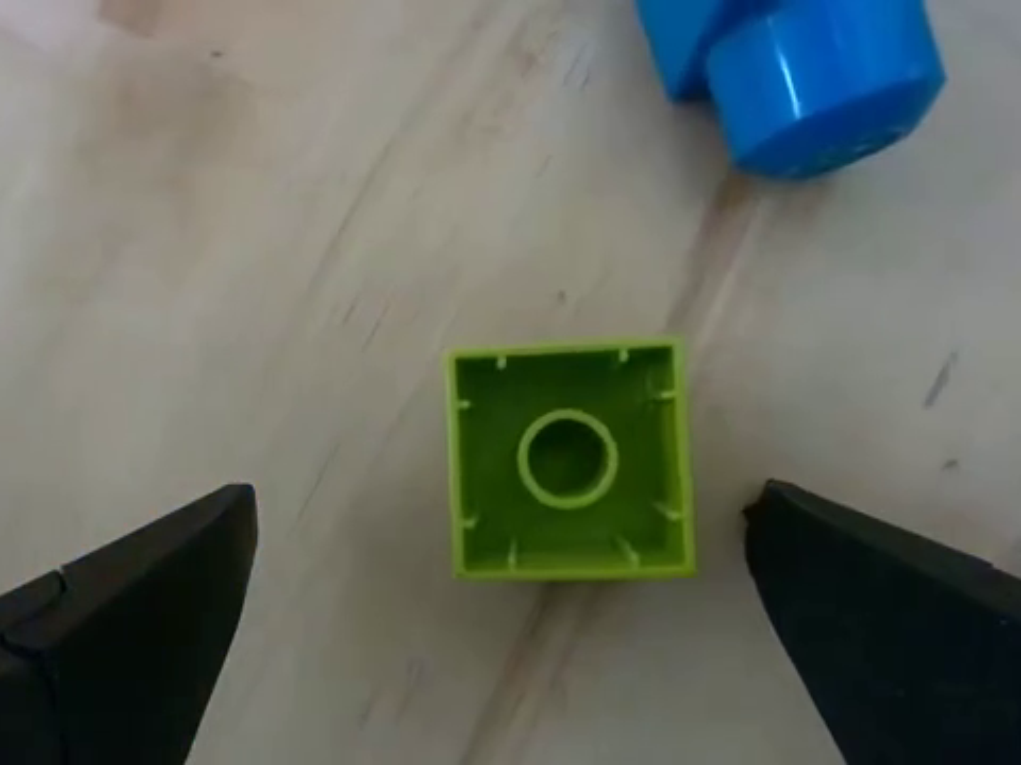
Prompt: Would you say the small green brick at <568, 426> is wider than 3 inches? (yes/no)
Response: No.

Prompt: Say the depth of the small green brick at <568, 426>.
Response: 4 inches.

